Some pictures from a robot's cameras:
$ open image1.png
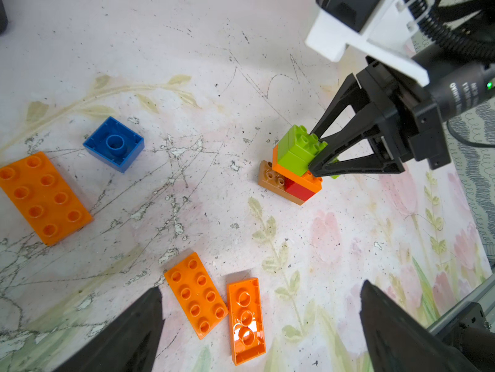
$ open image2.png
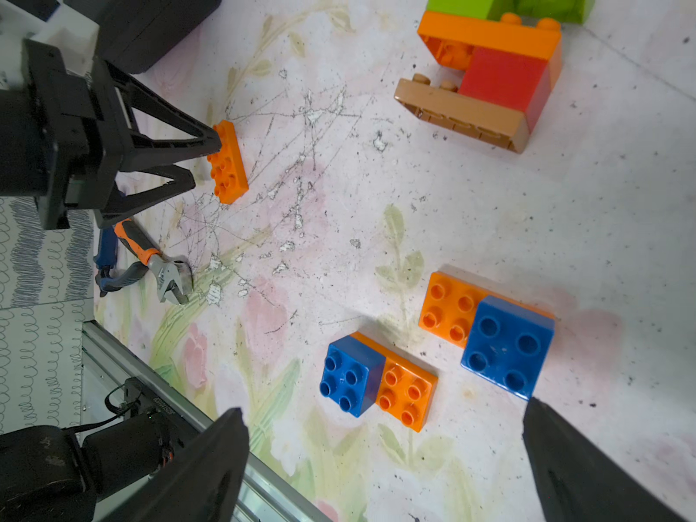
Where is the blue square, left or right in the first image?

Left.

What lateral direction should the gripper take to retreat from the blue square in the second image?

Left.

